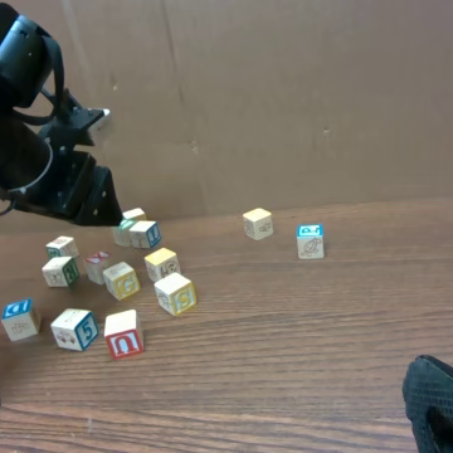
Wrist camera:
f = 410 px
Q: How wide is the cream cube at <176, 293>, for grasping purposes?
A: about 43 millimeters
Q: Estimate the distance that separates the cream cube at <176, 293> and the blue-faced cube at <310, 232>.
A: about 174 millimeters
